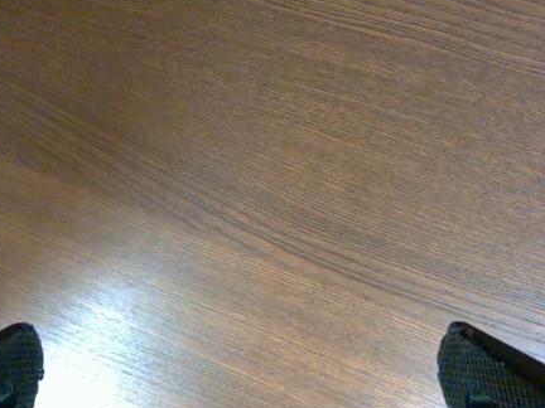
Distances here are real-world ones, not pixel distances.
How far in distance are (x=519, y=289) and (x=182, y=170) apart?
24.7cm

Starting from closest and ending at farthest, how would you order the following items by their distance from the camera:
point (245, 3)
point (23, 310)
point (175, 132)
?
point (245, 3) → point (175, 132) → point (23, 310)

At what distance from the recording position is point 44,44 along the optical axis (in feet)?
1.033

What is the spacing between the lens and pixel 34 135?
0.329m

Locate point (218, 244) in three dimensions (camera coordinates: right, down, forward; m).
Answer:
(-0.042, 0.031, 0.314)

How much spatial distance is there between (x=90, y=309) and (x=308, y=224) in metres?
0.205

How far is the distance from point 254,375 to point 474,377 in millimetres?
268

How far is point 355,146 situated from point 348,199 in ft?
0.121

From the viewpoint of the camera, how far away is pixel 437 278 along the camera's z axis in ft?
0.949

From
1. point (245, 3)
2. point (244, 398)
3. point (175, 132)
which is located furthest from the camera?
point (244, 398)

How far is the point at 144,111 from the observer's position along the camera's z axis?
0.308 meters

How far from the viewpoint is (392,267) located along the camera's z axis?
293 millimetres

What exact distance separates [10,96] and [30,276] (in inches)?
6.23

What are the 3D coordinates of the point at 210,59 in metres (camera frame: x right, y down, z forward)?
(-0.046, -0.105, 0.293)

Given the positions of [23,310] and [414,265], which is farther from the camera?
[23,310]

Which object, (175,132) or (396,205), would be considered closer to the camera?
(396,205)

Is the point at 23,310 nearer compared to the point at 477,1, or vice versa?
the point at 477,1

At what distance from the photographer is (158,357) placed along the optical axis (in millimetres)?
341

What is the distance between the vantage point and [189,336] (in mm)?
332

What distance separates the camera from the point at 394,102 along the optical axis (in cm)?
27.5

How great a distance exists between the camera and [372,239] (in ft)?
0.961

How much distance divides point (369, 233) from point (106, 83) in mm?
229

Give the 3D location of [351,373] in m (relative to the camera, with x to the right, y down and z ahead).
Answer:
(0.058, 0.127, 0.312)
